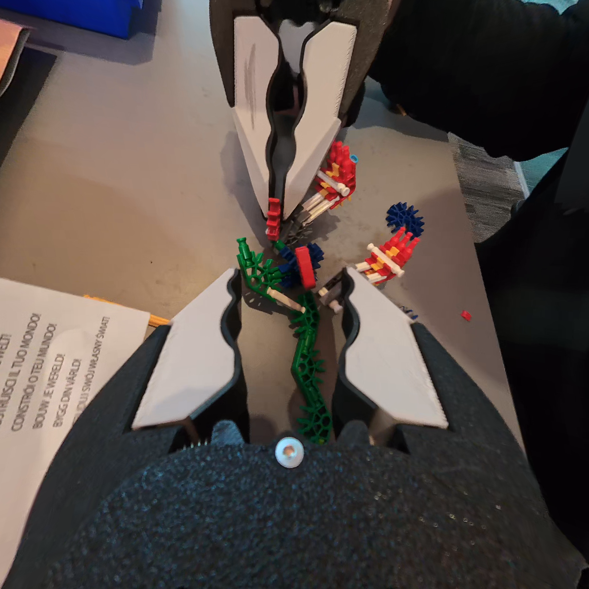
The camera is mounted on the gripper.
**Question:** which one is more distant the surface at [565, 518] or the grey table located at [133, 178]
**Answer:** The surface at [565, 518], by depth.

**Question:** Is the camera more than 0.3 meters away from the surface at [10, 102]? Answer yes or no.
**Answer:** no

